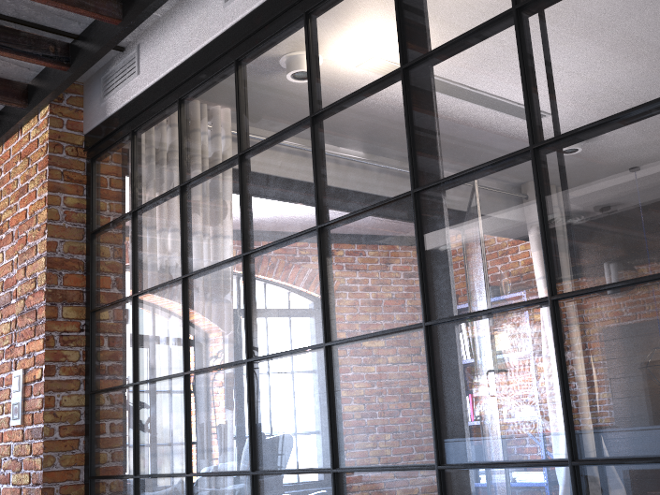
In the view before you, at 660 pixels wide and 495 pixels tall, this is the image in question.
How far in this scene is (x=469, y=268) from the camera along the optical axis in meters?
2.15

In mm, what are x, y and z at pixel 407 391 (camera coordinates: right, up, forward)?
(214, -396, 2280)

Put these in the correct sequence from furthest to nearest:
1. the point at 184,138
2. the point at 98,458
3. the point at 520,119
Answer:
the point at 98,458, the point at 184,138, the point at 520,119

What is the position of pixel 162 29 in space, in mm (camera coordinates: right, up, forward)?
(-717, 935, 3582)

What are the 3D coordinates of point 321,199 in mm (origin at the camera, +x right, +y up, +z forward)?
(-26, 153, 2661)

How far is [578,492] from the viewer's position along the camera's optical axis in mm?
1829

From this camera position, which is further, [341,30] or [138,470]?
[138,470]

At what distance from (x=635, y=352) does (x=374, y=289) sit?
2.81 ft

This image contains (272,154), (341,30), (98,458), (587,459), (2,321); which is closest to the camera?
(587,459)

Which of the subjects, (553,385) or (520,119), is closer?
(553,385)

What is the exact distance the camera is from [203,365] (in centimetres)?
312

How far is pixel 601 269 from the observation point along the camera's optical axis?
184 centimetres

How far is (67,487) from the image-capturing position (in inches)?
147

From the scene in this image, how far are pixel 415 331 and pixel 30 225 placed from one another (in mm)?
2502

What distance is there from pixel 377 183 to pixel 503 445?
856 millimetres

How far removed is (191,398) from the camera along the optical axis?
3.17 metres

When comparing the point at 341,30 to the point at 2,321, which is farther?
the point at 2,321

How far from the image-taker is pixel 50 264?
3.90m

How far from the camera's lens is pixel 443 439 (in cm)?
216

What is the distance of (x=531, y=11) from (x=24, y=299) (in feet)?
9.59

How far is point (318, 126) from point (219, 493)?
1.33 metres

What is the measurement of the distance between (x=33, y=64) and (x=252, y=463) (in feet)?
7.49

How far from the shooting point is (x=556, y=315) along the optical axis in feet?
6.29
